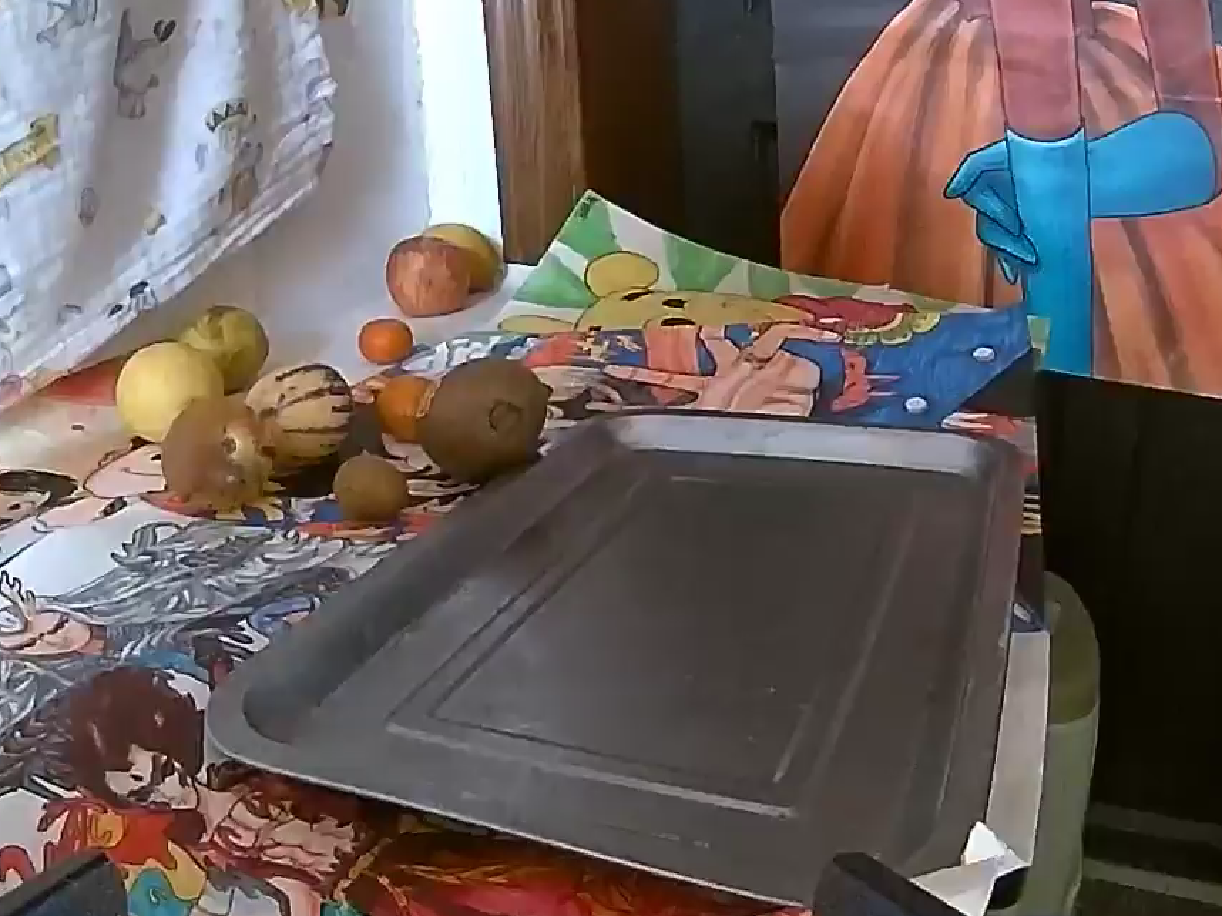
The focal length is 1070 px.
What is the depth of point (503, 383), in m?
0.438
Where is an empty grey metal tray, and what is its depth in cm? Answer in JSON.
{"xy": [672, 623], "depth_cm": 33.6}
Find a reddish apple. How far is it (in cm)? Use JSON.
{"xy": [430, 274], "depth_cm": 74.6}
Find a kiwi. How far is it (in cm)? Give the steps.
Position in the image: (483, 419)
Edge pixels: (427, 403), (541, 437)
Span in the image = √((541 - 427)² + (437 - 403)²) = 119 px
Actual span ≈ 5.0 cm
Depth = focal length · actual span / span in the image = 1070 · 5.0 / 119 = 45.0 cm
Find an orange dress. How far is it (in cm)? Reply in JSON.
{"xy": [1100, 53], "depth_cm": 70.0}
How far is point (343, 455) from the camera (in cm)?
50.8
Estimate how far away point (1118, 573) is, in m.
0.900
